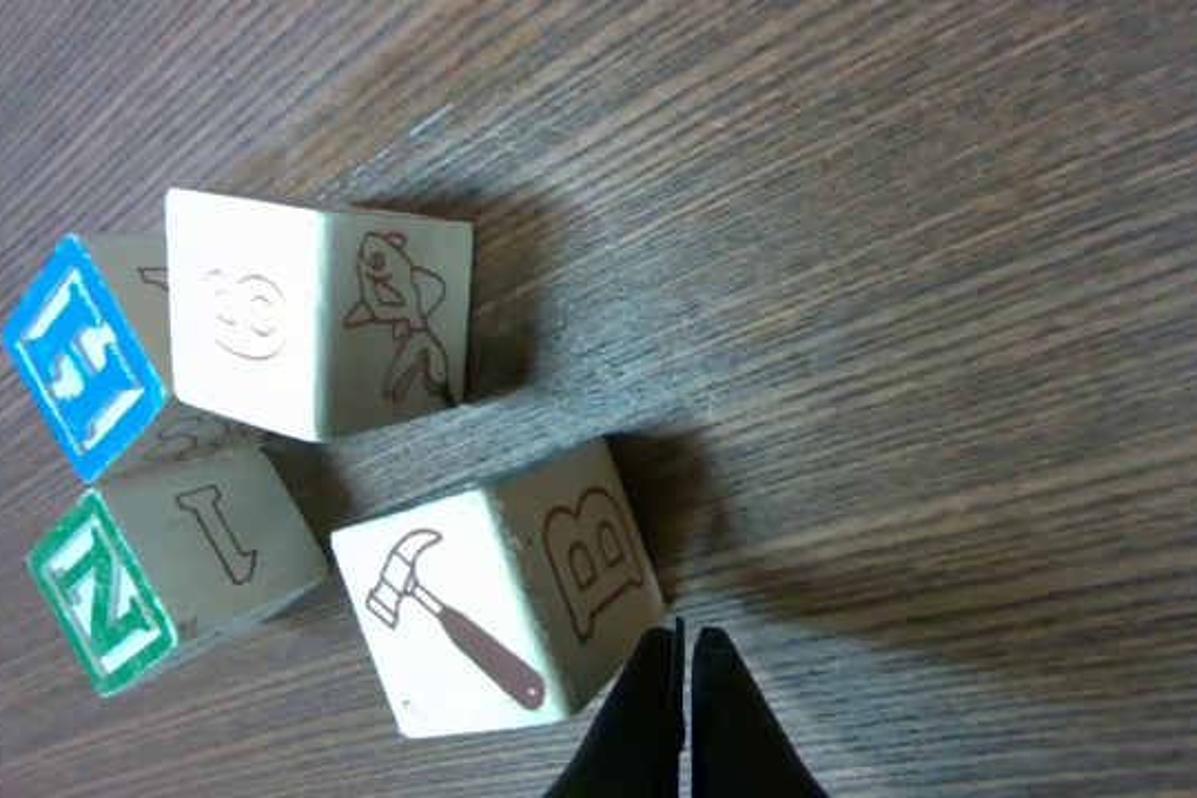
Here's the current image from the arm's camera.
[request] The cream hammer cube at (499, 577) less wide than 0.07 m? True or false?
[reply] true
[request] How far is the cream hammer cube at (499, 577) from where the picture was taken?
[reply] About 8.5 cm from the camera.
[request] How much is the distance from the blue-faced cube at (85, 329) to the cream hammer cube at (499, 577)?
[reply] Estimated: 8.0 cm.
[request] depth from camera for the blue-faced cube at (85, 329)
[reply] 10.8 cm, roughly.
